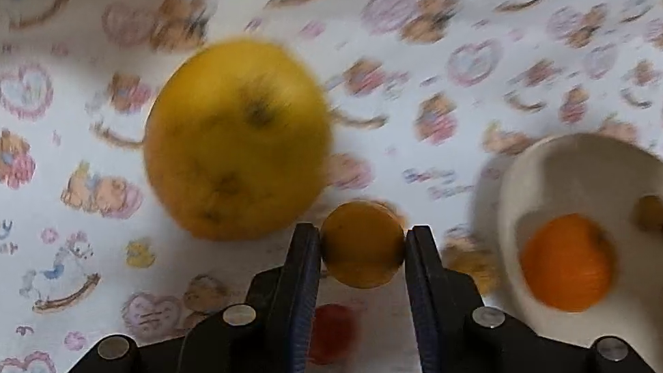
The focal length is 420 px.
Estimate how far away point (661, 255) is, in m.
0.213
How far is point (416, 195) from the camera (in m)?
0.239
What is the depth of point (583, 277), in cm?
16.3
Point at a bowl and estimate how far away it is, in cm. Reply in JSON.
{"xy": [511, 192], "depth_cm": 21.4}
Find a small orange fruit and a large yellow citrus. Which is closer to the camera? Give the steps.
Small orange fruit: at (362, 244), depth ~ 12.5 cm
Large yellow citrus: at (237, 141), depth ~ 15.2 cm
Comparison: 12.5 < 15.2
Closer: small orange fruit
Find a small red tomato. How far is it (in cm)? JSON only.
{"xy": [333, 332], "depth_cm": 16.3}
